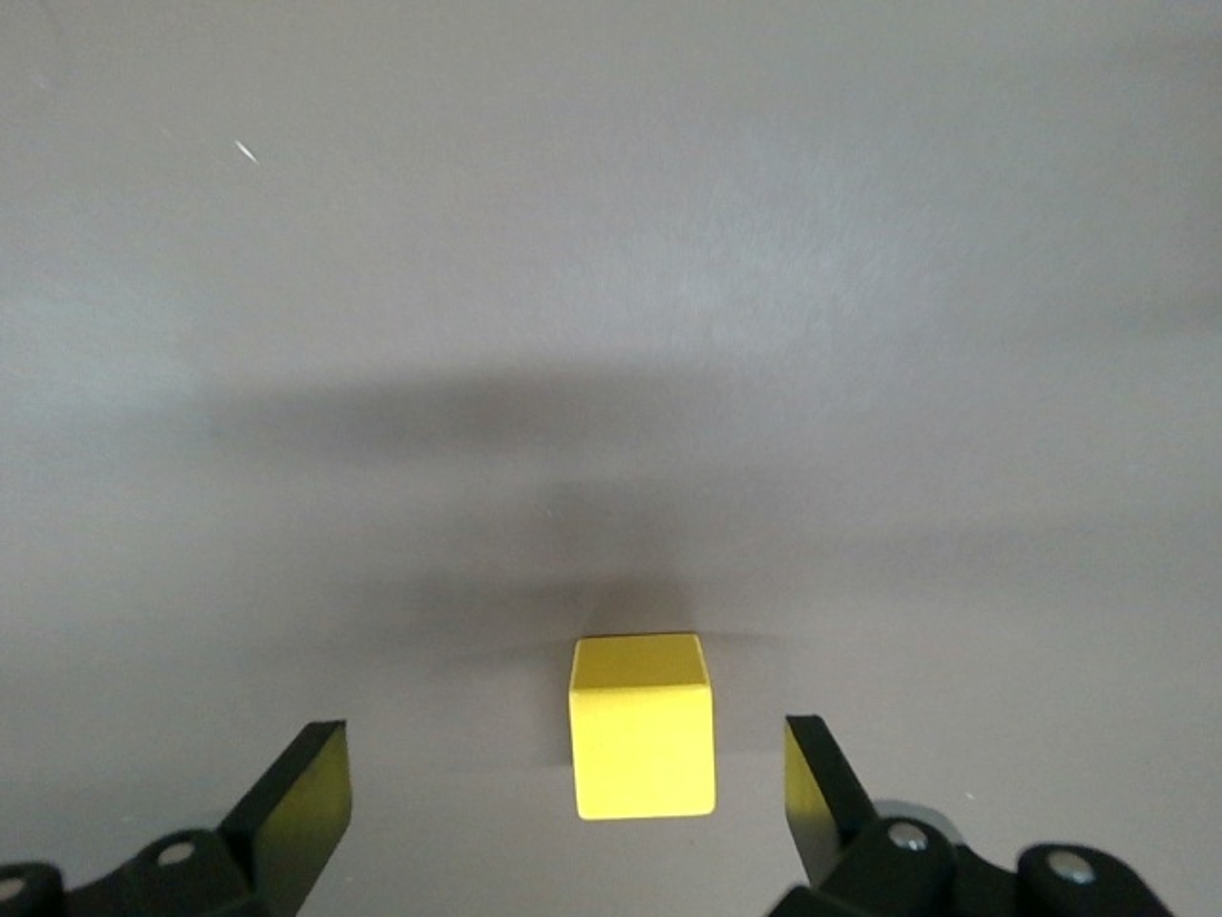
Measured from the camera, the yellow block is 9.7 inches away.
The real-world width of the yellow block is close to 1.8 inches.
